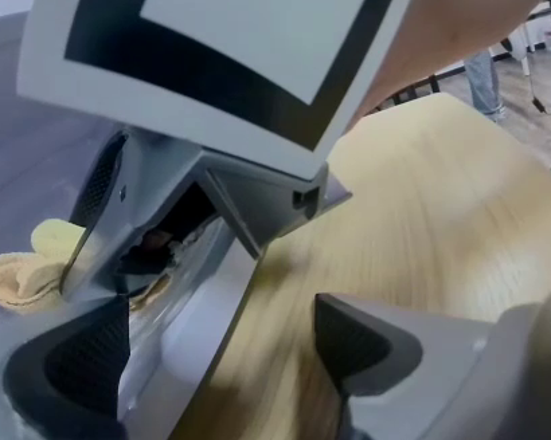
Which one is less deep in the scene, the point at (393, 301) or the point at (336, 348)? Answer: point at (336, 348)
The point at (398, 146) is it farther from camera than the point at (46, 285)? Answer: Yes
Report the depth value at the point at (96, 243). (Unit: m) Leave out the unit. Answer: 0.072
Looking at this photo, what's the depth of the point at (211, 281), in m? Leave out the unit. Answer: 0.114
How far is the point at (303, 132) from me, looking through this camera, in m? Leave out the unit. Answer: 0.052
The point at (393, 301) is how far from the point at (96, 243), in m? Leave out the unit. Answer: 0.157
